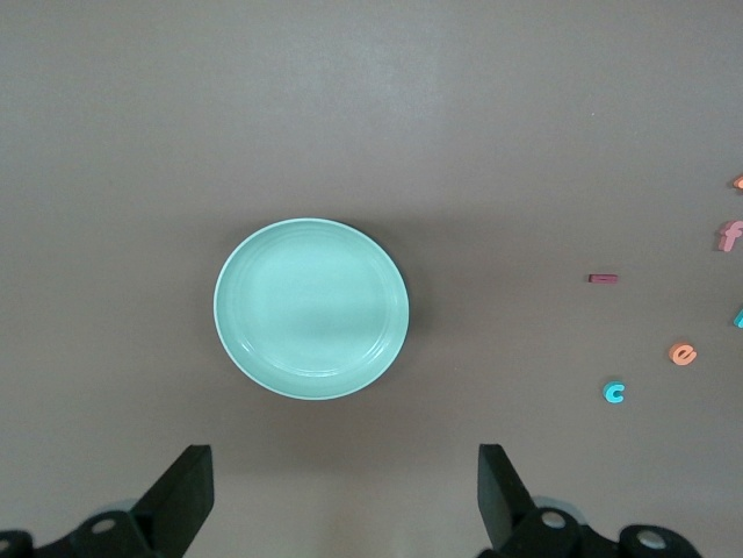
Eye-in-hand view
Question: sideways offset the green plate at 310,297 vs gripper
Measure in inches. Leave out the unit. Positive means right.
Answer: -2.3

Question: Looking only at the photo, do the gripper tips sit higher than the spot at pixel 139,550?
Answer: yes

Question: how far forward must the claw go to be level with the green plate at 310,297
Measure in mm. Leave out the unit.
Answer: 313

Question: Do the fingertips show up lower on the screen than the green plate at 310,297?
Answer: yes

